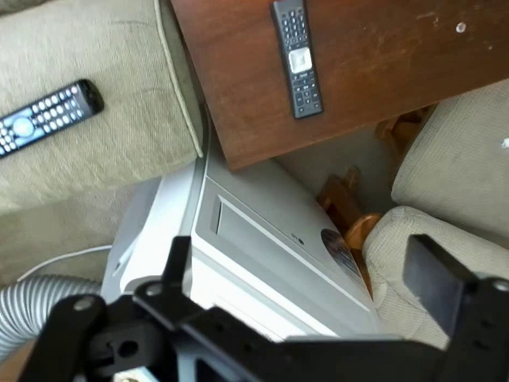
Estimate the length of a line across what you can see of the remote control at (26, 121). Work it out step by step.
Physical span ≈ 4.5 cm
Endpoints: (20, 108), (36, 141)
Apparent span = √((36 - 20)² + (141 - 108)²) = 37 px
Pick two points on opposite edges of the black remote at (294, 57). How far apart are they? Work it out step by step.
Physical span ≈ 4.7 cm
Endpoints: (282, 60), (312, 54)
Apparent span = √((312 - 282)² + (60 - 54)²) = 31 px
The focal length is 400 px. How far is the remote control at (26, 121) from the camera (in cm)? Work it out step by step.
Distance = focal length × physical span / apparent span = 400 × 4.5 / 37 = 48.6 cm
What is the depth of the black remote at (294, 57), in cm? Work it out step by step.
Distance = focal length × physical span / apparent span = 400 × 4.7 / 31 = 60.6 cm
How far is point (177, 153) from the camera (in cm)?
58.9
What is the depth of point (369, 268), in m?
0.988
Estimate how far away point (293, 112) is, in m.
0.675
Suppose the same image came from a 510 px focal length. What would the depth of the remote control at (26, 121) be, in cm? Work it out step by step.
Distance = focal length × physical span / apparent span = 510 × 4.5 / 37 = 62.0 cm
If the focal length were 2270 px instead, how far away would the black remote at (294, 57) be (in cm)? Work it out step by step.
Distance = focal length × physical span / apparent span = 2270 × 4.7 / 31 = 344.2 cm
